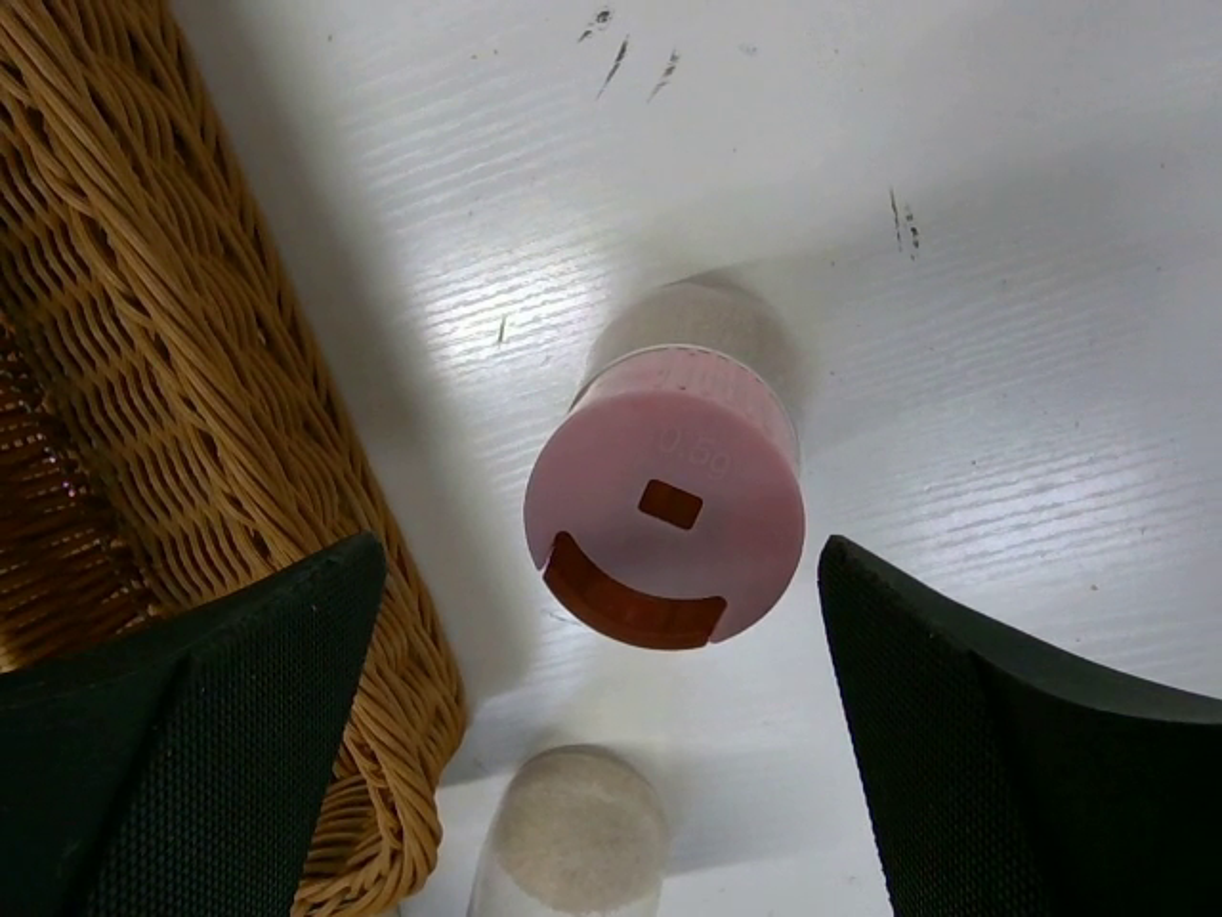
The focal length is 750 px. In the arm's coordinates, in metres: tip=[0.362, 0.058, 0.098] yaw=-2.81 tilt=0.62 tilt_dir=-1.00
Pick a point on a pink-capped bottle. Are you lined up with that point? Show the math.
Pink-capped bottle: at (663, 495)
Spot straight below the gripper: (598, 549)
Offset right in the picture ≈ 0.016 m
Offset up in the picture ≈ 0.020 m
Picture right, in the arm's axes = (cos(yaw), sin(yaw)) = (cos(-2.81), sin(-2.81)) = (-0.946, -0.326)
Picture up, in the arm's axes = (-sin(yaw), cos(yaw)) = (0.326, -0.946)
Move = offset right × picture right + offset up × picture up = 0.016 × (-0.946, -0.326) + 0.020 × (0.326, -0.946) = (-0.009, -0.024) m
Goal = tip + move = (0.362, 0.058) + (-0.009, -0.024) = (0.353, 0.034) m
Distance to move = √((-0.009)² + (-0.024)²) = 0.026 m
Lined up (within 0.02 m)? 0.026 ≥ 0.02, so no
